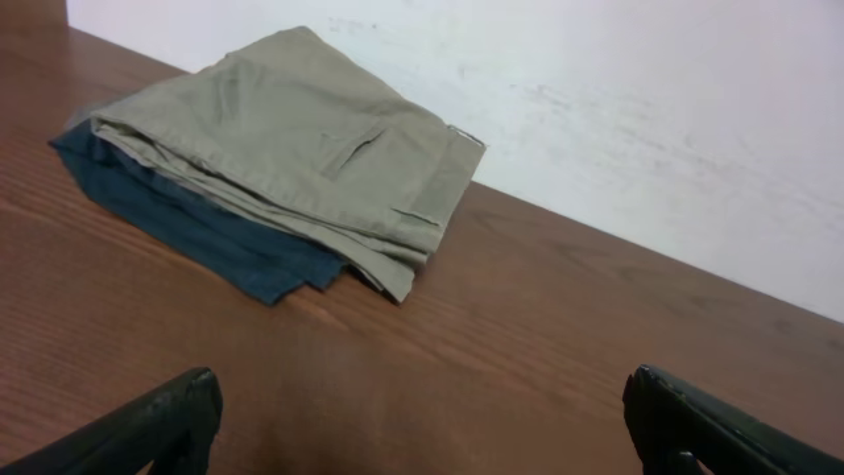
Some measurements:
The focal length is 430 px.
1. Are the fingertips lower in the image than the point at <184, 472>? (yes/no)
No.
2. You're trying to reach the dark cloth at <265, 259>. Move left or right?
For the dark cloth at <265, 259>, it's left.
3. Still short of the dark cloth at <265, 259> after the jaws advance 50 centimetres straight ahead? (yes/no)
no
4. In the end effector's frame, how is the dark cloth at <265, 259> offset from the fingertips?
Go 11.8 centimetres to the left, 8.1 centimetres down and 20.7 centimetres forward.
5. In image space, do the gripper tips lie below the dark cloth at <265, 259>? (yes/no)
Yes.
